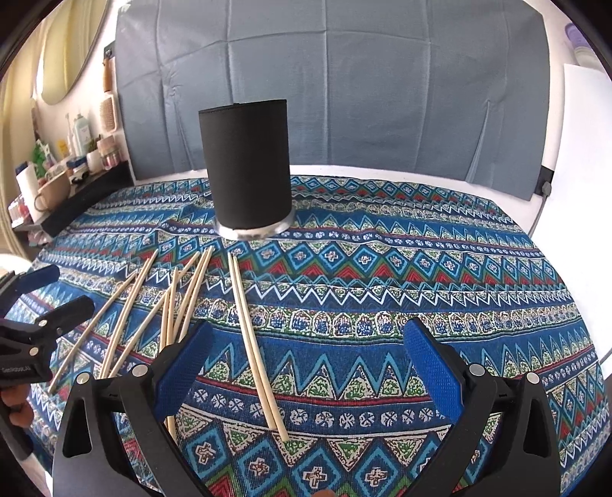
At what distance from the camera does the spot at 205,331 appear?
About 0.101m.
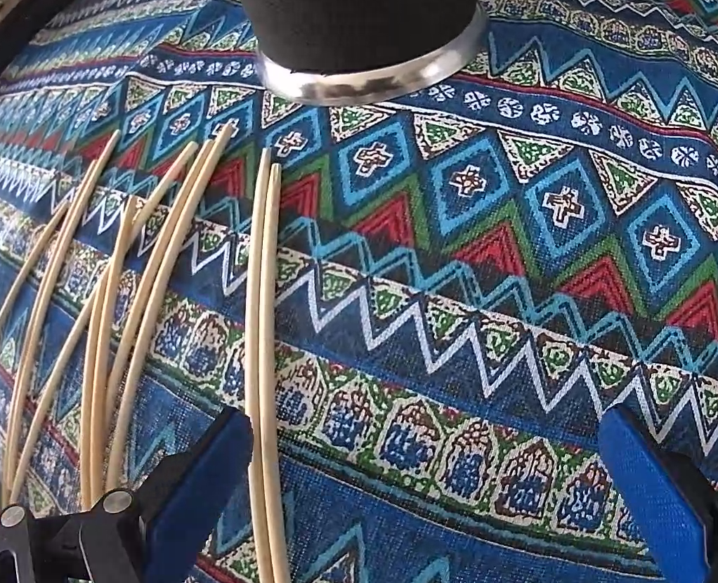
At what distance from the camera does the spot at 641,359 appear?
About 0.109m.
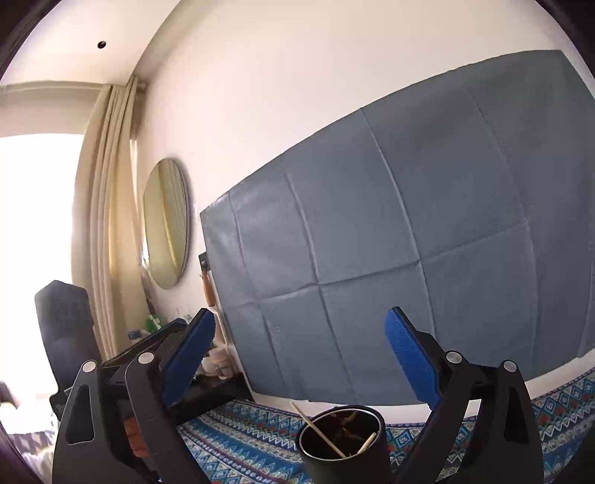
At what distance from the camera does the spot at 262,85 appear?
About 0.525m.
